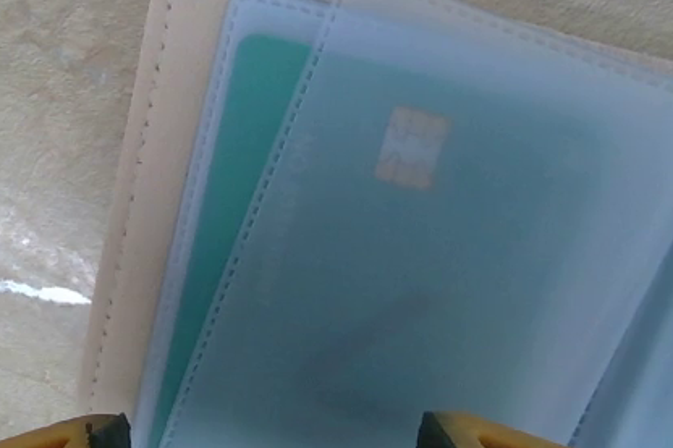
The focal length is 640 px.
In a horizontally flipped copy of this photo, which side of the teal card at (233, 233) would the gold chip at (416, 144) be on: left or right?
left
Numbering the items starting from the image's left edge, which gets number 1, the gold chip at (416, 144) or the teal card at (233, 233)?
the teal card
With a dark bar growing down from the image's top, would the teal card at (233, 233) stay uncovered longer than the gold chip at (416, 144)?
yes
